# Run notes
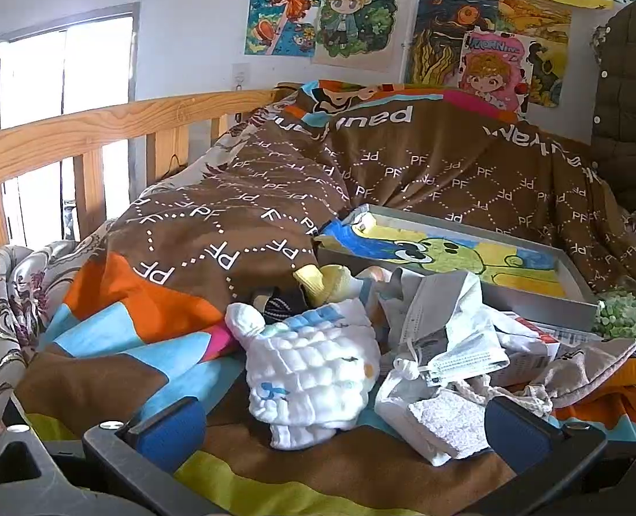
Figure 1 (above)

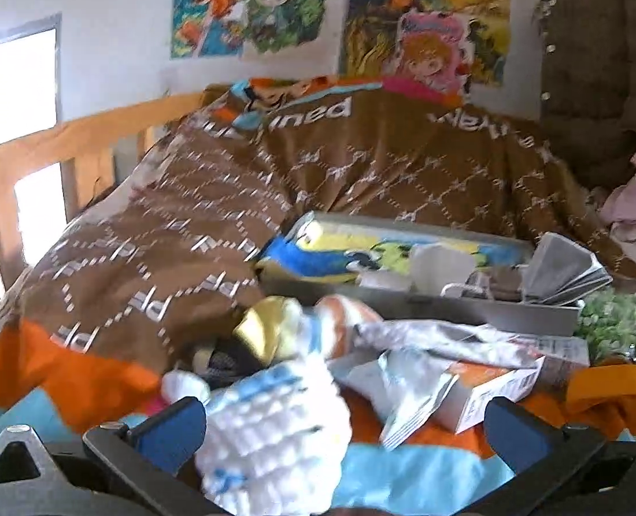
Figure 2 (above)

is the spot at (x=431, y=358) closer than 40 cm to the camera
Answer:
Yes
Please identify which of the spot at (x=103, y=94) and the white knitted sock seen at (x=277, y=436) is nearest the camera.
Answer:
white knitted sock seen at (x=277, y=436)
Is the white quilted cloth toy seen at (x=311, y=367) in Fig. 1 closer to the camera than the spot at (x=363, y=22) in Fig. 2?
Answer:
Yes
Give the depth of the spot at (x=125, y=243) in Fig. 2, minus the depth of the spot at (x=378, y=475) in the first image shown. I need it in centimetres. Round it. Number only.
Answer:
16
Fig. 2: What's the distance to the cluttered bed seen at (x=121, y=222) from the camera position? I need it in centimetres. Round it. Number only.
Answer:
49
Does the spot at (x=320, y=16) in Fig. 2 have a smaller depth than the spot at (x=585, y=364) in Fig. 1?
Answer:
No
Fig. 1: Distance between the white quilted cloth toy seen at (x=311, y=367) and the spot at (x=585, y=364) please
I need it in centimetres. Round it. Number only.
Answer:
24
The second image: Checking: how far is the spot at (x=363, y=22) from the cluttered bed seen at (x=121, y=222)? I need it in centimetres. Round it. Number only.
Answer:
107
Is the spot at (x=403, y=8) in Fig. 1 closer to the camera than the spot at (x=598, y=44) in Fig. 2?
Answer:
No
